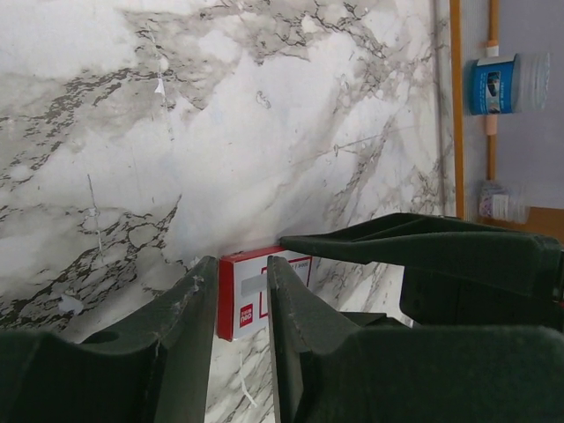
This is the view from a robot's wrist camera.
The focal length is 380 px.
**Is the box @ (241, 269) less than 0.06 meters from where the fingers end? (Y/N)**
Y

